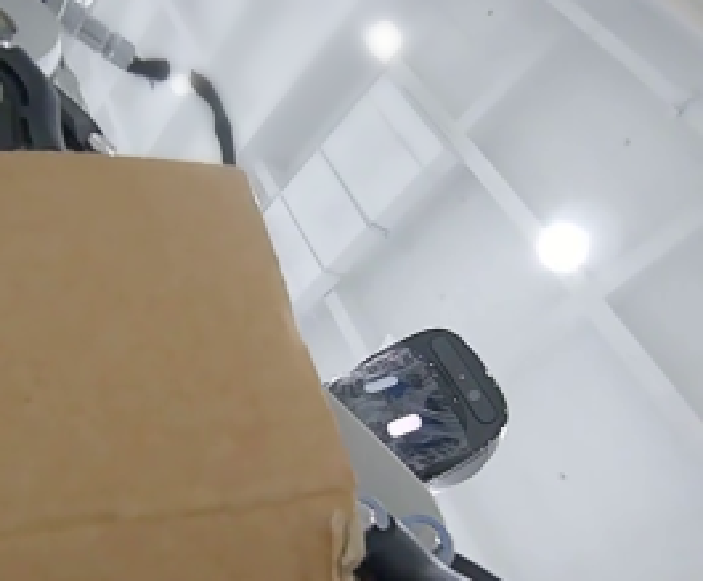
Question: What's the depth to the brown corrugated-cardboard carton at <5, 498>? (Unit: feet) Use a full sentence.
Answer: Seen from the camera, the brown corrugated-cardboard carton at <5, 498> lies at a depth of 0.2 feet.

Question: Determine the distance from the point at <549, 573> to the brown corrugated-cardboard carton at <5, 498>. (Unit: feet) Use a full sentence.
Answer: The distance of the point at <549, 573> from the brown corrugated-cardboard carton at <5, 498> is about 17.3 feet.

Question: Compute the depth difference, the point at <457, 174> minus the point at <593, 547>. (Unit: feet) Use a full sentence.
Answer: The point at <457, 174> is farther from the camera than the point at <593, 547> by 4.7 feet.

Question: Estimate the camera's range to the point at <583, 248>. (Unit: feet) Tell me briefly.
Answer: The point at <583, 248> is at a depth of 17.0 feet.

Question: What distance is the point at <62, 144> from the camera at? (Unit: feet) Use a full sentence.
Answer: The range from the camera to the point at <62, 144> is 0.4 feet.

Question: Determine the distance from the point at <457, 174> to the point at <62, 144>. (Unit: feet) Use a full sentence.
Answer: A straight line from the point at <457, 174> to the point at <62, 144> would be 19.5 feet long.

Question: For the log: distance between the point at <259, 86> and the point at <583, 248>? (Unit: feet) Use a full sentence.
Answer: The vector from the point at <259, 86> to the point at <583, 248> has a length of 13.4 feet.

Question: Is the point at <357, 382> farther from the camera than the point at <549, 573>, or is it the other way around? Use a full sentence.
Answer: Of the point at <357, 382> and the point at <549, 573>, the camera is farther from the point at <549, 573>.

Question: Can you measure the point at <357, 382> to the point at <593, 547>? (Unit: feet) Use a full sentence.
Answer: The point at <357, 382> and the point at <593, 547> sit about 15.4 feet from each other.

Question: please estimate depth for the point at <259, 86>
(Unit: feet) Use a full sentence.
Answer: From the viewpoint of this photo, the point at <259, 86> is 23.1 feet away.

